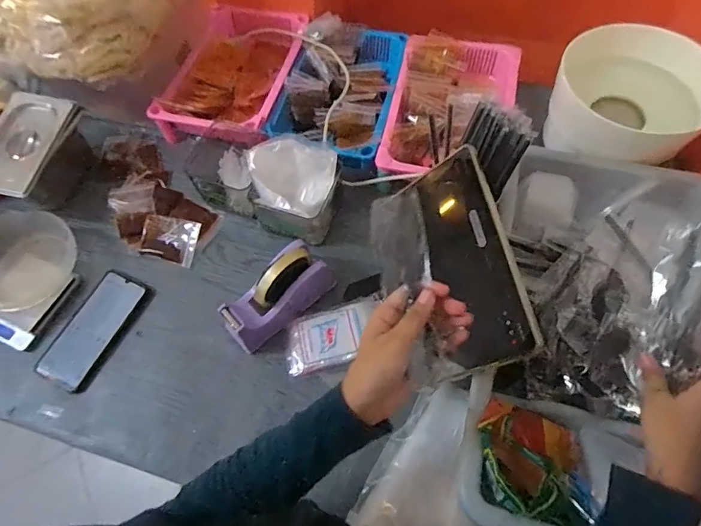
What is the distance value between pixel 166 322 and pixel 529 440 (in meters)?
0.507

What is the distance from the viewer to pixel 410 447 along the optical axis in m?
0.530

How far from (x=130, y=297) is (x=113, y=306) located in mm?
26

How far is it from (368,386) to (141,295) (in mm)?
458

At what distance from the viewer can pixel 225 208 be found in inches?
28.17

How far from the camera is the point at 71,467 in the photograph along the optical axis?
1.336m

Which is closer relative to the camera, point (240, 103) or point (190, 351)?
point (190, 351)

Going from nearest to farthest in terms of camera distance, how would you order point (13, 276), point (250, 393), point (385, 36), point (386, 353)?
1. point (386, 353)
2. point (250, 393)
3. point (13, 276)
4. point (385, 36)

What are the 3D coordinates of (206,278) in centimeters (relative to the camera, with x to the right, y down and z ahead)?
(-22.0, 2.4, 66.9)

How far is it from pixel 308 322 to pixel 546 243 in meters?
0.334

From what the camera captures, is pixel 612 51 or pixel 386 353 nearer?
pixel 386 353

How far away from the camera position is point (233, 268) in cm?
67.3

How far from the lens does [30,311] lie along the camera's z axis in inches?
24.95

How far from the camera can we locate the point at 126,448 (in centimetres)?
57.8

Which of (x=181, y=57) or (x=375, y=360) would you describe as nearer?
(x=375, y=360)

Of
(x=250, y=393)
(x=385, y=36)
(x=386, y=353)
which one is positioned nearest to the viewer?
(x=386, y=353)

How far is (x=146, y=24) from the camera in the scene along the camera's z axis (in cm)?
67.3

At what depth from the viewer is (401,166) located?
0.678 m

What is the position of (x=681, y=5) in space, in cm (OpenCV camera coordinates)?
(60.8, -47.3, 80.5)

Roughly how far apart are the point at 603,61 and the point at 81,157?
861 millimetres

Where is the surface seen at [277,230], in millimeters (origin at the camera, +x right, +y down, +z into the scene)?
(-111, -50, 666)

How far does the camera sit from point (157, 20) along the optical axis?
0.687 m

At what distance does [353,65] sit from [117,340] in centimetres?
59.5
